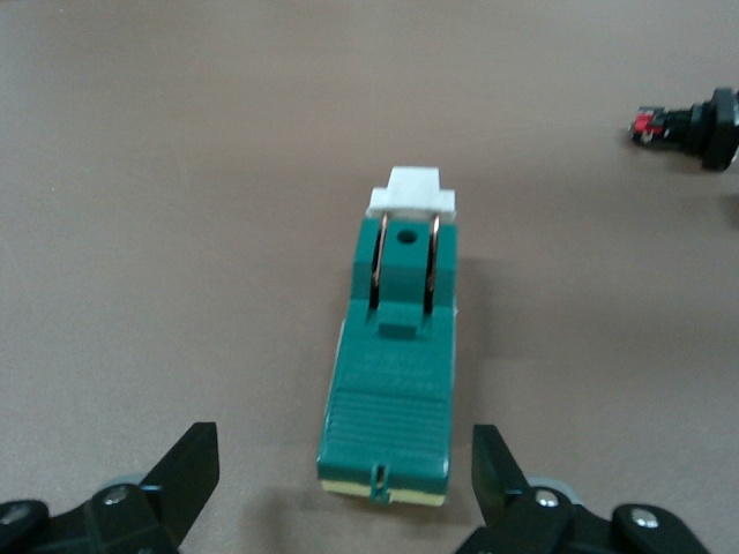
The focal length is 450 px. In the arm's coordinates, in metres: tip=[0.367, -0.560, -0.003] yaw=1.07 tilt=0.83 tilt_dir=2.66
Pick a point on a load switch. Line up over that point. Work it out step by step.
Load switch: pixel (398, 369)
Where the gripper would land: (345, 451)
Error right in the image ~ 0.021 m
Error up in the image ~ 0.020 m
Image right, in the arm's axes = (cos(yaw), sin(yaw)) = (cos(1.07), sin(1.07)) = (0.480, 0.877)
Image up, in the arm's axes = (-sin(yaw), cos(yaw)) = (-0.877, 0.480)
Move = error right * image right + error up * image up = 0.021 * (0.480, 0.877) + 0.020 * (-0.877, 0.480) = (-0.007, 0.028) m
Goal = tip + move = (0.367, -0.560) + (-0.007, 0.028) = (0.360, -0.532) m
Distance to move = sqrt((-0.007)**2 + 0.028**2) = 0.029 m
Lined up before the move (within 0.02 m)? 0.029 >= 0.02, so no
